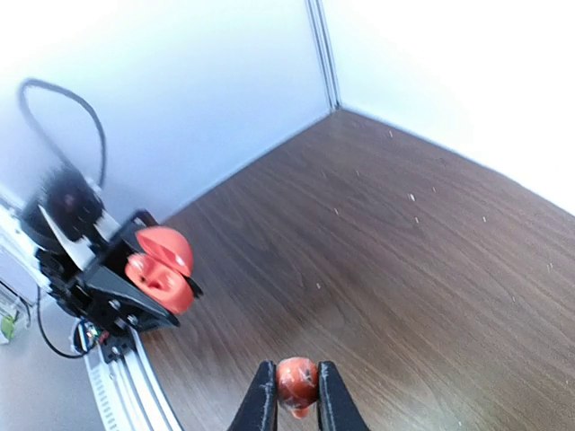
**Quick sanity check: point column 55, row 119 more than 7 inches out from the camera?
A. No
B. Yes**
B

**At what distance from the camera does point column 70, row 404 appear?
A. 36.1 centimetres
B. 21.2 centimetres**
A

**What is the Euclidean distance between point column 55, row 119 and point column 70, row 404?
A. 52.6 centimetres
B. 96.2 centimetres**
A

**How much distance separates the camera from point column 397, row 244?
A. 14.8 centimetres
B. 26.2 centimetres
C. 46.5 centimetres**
C

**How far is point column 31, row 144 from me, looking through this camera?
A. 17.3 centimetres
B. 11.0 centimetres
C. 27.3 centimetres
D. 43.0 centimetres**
D

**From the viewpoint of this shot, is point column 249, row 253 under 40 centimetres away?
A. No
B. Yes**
A

